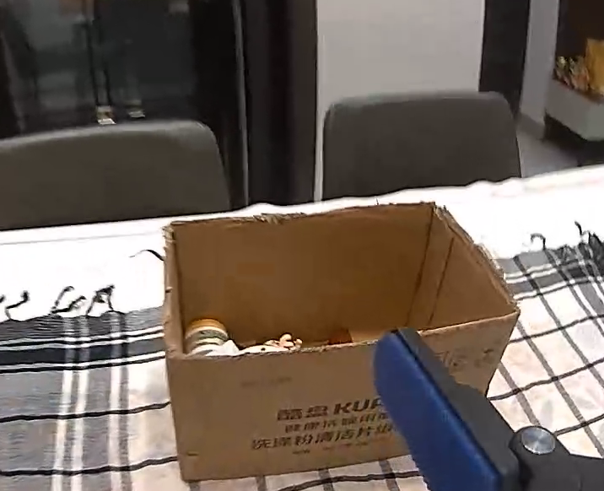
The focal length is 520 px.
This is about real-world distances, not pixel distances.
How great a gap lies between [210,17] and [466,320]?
4.272 ft

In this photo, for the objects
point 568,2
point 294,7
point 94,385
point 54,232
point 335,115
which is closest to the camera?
point 94,385

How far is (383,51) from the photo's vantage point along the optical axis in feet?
4.942

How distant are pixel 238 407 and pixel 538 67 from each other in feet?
10.103

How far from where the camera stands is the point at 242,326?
47.4 centimetres

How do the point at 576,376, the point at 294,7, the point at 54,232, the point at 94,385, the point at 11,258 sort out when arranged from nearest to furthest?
1. the point at 94,385
2. the point at 576,376
3. the point at 11,258
4. the point at 54,232
5. the point at 294,7

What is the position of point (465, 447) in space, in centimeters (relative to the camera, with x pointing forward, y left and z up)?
(8.5, -3.1, -3.6)

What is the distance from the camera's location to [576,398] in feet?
1.481

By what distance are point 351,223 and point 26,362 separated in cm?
33.7

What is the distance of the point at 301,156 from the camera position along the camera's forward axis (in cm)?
162.5

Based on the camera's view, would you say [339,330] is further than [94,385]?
Yes

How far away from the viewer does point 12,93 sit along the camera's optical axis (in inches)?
53.61

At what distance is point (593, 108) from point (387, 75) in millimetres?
1519

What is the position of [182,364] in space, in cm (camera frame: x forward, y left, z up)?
(29.0, 6.6, -7.0)

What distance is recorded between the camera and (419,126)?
81.4cm

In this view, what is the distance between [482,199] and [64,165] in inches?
24.34

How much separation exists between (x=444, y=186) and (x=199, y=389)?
2.067 feet

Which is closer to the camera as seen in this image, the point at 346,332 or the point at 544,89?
the point at 346,332

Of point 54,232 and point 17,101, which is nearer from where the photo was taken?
point 54,232

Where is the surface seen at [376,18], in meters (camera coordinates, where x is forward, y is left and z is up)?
(1.442, -0.252, 0.660)

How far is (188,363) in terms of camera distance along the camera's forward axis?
0.290 meters

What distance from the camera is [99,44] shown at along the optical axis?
137.3cm

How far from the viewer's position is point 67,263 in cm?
58.9
